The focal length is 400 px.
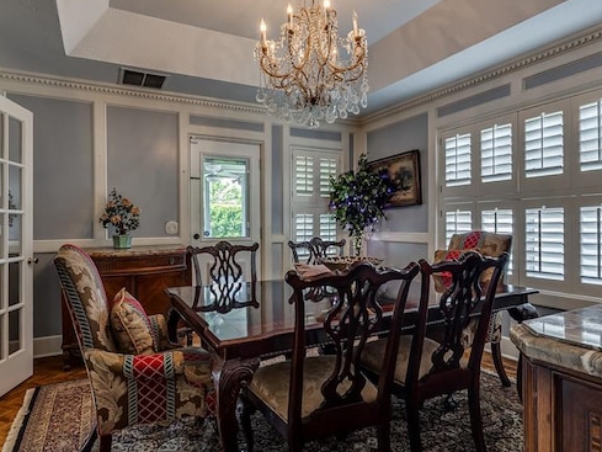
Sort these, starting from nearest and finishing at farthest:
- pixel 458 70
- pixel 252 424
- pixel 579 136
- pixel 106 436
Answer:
pixel 106 436 < pixel 252 424 < pixel 579 136 < pixel 458 70

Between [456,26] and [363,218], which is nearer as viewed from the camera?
[456,26]

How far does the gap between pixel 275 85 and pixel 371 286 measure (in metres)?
1.81

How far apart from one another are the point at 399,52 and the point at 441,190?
4.61 ft

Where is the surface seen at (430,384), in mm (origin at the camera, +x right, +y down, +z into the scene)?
(589, 728, 1818)

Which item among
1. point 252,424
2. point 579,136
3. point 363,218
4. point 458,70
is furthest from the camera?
point 363,218

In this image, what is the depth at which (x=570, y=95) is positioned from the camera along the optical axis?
3054 mm

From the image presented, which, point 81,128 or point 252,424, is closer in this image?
point 252,424

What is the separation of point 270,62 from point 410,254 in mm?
2764

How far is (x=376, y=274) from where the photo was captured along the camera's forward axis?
1415mm

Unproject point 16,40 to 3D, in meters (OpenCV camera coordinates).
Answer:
(-2.07, -1.35, 2.85)

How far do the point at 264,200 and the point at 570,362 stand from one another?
13.0 feet

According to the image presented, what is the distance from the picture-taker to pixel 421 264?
1518 mm

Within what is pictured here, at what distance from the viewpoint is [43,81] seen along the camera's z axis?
350cm

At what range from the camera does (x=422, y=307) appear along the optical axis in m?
1.69

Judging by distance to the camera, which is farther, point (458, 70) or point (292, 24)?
point (458, 70)

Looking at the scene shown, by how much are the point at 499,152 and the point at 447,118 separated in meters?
0.69

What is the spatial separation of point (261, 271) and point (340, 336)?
10.1 ft

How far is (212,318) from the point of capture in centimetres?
180

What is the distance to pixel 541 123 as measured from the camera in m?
3.25

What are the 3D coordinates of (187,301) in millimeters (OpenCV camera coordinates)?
(-632, 419, 2177)

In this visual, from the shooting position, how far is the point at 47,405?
2477 mm

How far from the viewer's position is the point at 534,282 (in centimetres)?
329
